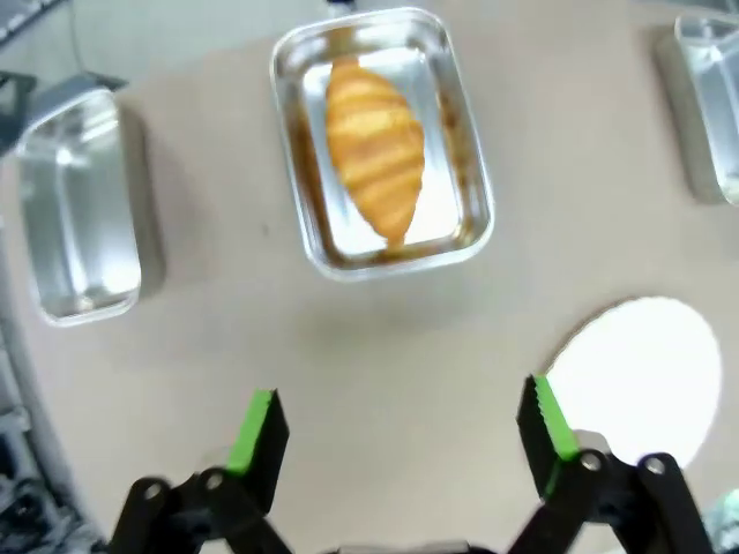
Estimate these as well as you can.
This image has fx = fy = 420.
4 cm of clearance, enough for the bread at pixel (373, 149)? Nope
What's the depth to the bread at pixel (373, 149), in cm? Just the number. 27.5
